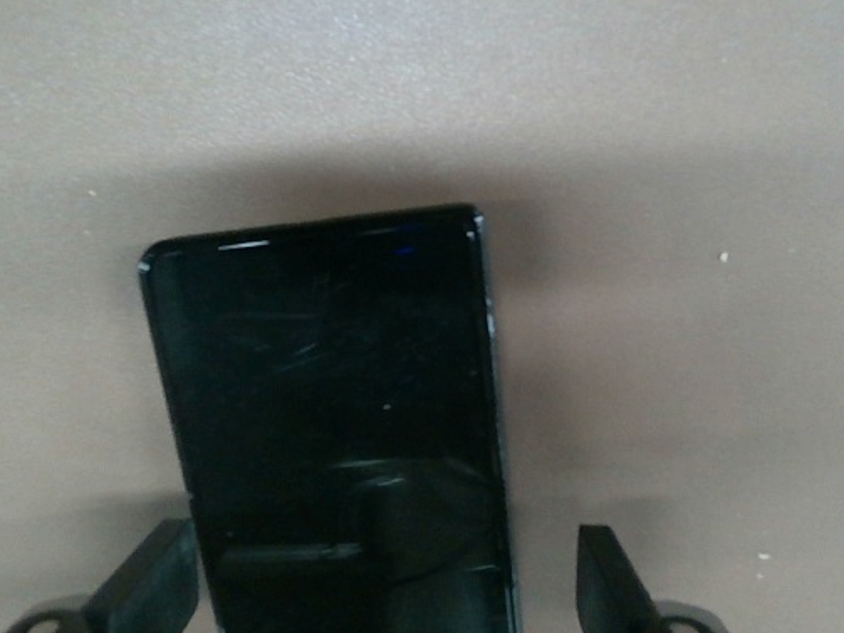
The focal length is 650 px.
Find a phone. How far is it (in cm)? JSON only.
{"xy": [324, 350], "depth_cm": 13.2}
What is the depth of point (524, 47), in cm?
13.1
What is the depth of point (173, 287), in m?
0.128
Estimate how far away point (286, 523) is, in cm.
14.1
